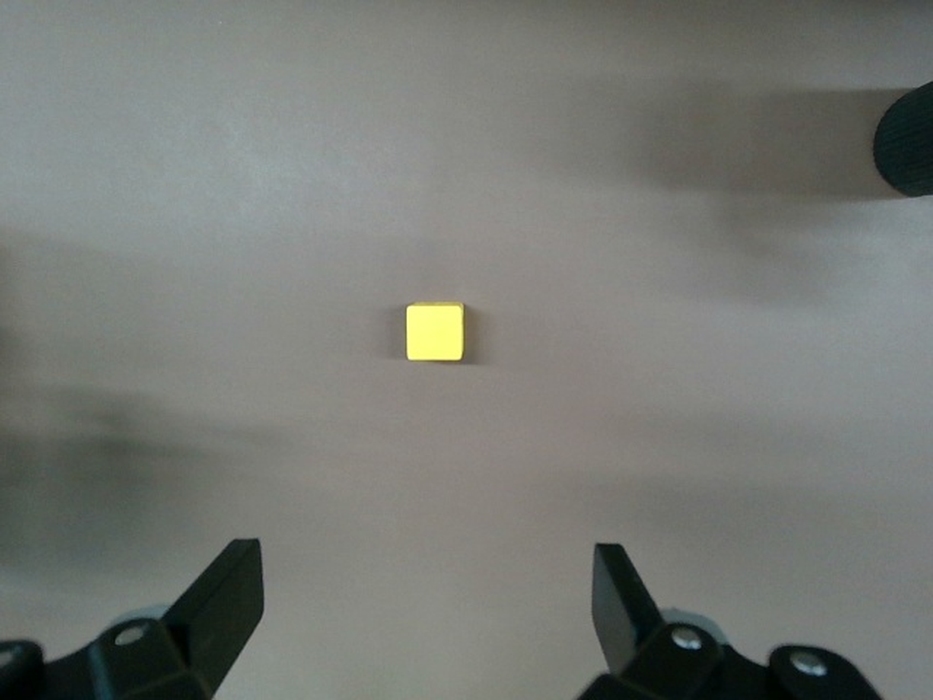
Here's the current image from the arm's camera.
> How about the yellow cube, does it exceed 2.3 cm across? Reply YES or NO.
YES
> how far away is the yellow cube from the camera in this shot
~50.5 cm
